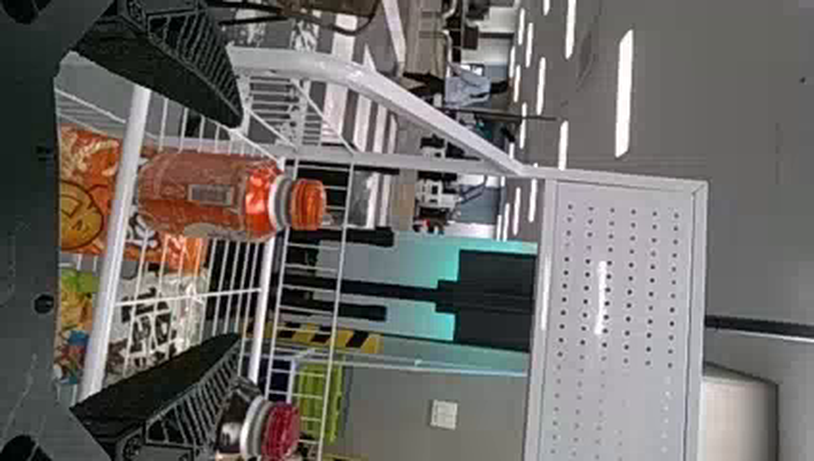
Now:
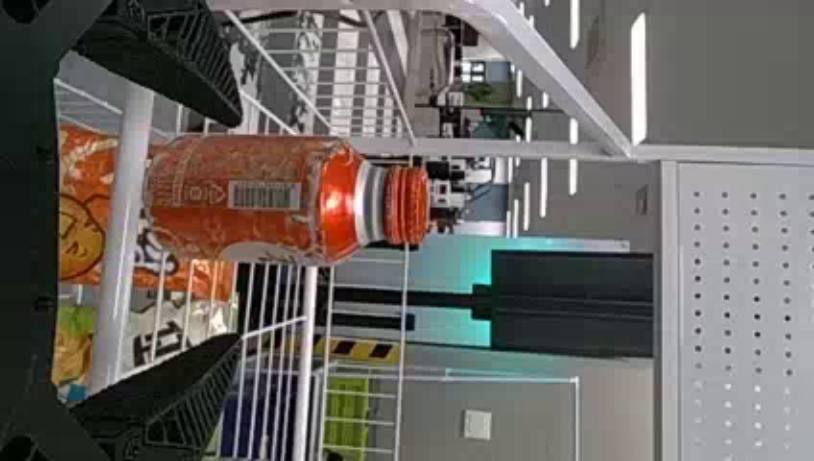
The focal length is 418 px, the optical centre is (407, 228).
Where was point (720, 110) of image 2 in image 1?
[695, 128]
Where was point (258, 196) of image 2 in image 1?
[207, 195]
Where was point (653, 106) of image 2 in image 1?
[636, 120]
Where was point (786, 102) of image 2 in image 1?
[750, 125]
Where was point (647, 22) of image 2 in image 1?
[635, 37]
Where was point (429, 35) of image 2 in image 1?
[427, 37]
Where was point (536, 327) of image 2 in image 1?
[494, 322]
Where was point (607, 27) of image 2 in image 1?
[599, 41]
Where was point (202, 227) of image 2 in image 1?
[172, 213]
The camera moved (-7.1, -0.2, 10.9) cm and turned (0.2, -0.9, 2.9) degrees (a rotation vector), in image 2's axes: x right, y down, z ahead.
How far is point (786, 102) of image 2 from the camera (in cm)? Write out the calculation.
Match in image 1: (750, 125)
Lens distortion: small
With the camera's turn undone = (750, 125) rotated by (-0.2, 0.9, -2.9) degrees = (755, 108)
Shift in x = 755 − 786 = -31 px
Pixels from centre = 755 − 407 = 348 px
Depth = (focal length × move right − pixels from centre × move ahead) ÷ shift = (418 × (-7.1) − 348 × 10.9) ÷ (-31) = (-2967.8 − 3793.2) ÷ (-31) = -6761 ÷ (-31) = 218.1 cm
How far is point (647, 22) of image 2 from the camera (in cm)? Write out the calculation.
Match in image 1: (635, 37)
Lens distortion: small
With the camera's turn undone = (635, 37) rotated by (-0.2, 0.9, -2.9) degrees = (633, 26)
Shift in x = 633 − 647 = -14 px
Pixels from centre = 633 − 407 = 226 px
Depth = (focal length × move right − pixels from centre × move ahead) ÷ shift = (418 × (-7.1) − 226 × 10.9) ÷ (-14) = (-2967.8 − 2463.4) ÷ (-14) = -5431.2 ÷ (-14) = 387.9 cm
